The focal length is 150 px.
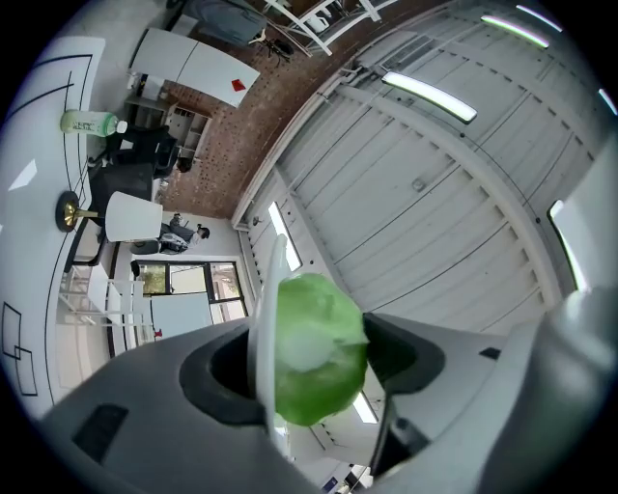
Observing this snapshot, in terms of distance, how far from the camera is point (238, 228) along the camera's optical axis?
3327mm

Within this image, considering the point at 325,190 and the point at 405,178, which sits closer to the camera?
the point at 405,178

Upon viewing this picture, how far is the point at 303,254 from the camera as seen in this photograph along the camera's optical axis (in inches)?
83.20

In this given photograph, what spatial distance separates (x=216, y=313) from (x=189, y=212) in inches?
91.72

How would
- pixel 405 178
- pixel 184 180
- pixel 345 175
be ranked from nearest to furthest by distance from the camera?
pixel 405 178 < pixel 345 175 < pixel 184 180

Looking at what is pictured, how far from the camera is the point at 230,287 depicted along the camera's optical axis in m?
2.81

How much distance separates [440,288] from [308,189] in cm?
214.1

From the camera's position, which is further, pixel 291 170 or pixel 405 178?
pixel 291 170

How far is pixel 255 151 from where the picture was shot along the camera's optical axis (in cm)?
244.3

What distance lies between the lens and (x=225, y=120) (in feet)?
5.62

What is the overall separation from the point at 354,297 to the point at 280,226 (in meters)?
1.38

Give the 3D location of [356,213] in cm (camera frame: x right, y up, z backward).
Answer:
(56.1, 37.0, -169.7)

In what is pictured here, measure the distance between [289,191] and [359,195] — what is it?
1.19 m

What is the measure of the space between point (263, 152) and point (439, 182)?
2888 millimetres

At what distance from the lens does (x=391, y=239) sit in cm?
142.2

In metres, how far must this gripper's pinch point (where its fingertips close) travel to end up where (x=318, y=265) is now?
1.85

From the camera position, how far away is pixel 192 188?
2.40 meters

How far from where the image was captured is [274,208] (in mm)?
2175

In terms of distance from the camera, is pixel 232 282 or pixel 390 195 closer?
pixel 390 195

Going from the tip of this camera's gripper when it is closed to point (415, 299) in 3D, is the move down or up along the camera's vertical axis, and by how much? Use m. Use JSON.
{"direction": "down", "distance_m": 0.500}

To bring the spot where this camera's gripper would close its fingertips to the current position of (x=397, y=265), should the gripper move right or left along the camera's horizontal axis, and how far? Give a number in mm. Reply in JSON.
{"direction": "right", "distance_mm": 890}

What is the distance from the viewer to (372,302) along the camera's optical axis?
4.961 feet

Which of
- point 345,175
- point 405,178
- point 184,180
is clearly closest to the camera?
point 405,178

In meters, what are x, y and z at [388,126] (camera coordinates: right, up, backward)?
(0.982, 1.476, -1.405)

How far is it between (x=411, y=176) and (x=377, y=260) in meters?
0.99

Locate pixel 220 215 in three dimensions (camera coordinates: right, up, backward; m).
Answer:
(-2.260, 0.724, -3.315)

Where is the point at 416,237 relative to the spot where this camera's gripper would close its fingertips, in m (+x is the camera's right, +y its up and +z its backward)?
(1.043, 0.117, -1.147)
